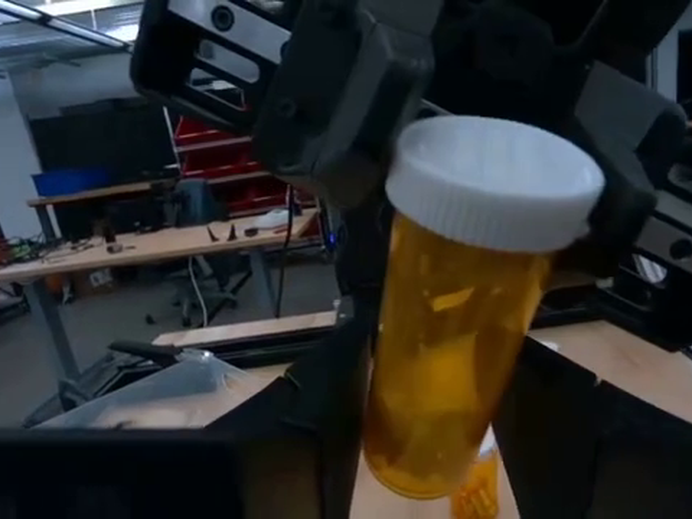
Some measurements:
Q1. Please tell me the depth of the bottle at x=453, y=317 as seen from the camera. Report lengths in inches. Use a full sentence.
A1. From the viewpoint of this photo, the bottle at x=453, y=317 is 2.9in away.

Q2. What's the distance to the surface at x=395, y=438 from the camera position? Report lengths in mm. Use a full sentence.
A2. Seen from the camera, the surface at x=395, y=438 lies at a depth of 87mm.

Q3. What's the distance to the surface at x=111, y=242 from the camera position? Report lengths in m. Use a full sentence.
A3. The distance from the camera to the surface at x=111, y=242 is 2.648m.

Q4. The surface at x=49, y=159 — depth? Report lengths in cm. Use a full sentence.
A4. Seen from the camera, the surface at x=49, y=159 lies at a depth of 451.8cm.

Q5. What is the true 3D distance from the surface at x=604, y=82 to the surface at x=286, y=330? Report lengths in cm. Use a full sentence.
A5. In the real scene, the surface at x=604, y=82 and the surface at x=286, y=330 are separated by 68.0cm, point to point.

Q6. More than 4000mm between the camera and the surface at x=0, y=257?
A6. No

